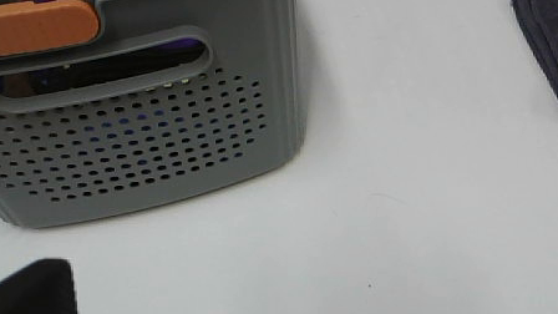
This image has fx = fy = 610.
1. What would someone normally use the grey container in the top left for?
It is normally used for storing and carrying things.
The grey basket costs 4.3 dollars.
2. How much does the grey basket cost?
The grey basket costs 4.3 dollars.
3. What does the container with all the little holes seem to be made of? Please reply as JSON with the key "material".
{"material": "plastic"}
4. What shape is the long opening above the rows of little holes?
It is a long slot with rounded ends.
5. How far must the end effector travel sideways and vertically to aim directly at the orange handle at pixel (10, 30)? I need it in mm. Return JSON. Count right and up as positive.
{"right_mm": -143, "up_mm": 18}
